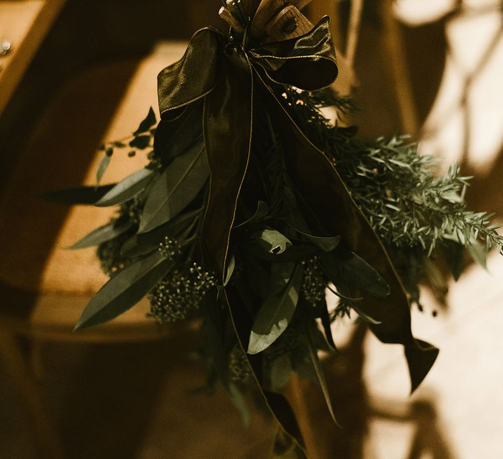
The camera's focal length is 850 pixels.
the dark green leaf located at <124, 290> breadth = 29 mm
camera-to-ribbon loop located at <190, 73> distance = 627 mm
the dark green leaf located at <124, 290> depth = 721 mm
